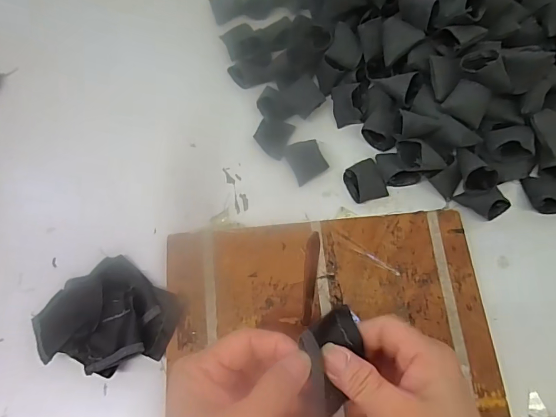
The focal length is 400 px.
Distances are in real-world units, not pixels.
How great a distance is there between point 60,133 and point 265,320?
1.016ft

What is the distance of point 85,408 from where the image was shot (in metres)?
0.335

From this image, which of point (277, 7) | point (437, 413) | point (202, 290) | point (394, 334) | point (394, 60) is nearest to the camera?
point (437, 413)

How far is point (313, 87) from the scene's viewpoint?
0.422 m

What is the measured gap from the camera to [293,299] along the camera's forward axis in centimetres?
35.1

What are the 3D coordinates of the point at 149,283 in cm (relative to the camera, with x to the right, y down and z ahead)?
(-11.6, 6.8, 36.3)

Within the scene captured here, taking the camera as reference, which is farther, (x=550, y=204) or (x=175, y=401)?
(x=550, y=204)

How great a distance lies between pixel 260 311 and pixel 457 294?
17.1cm

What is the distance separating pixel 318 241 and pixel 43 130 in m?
0.329

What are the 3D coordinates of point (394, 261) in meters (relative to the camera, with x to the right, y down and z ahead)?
(0.104, 0.048, 0.360)

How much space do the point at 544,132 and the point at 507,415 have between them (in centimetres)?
24.6

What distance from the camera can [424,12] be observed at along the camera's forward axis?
372mm

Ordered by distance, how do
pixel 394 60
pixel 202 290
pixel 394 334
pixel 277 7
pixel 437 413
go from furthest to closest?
1. pixel 277 7
2. pixel 394 60
3. pixel 202 290
4. pixel 394 334
5. pixel 437 413

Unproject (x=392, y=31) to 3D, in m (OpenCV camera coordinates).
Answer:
(0.111, -0.172, 0.391)

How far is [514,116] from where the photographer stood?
1.228 feet

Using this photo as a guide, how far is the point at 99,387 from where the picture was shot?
340 mm

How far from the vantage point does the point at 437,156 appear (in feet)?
1.201

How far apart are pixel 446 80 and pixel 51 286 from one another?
0.414 meters

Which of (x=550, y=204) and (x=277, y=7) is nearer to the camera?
(x=550, y=204)

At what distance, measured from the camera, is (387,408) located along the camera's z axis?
0.208m

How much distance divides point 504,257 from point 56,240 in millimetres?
424

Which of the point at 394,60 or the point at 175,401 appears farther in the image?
the point at 394,60

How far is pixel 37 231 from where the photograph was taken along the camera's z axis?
1.289ft
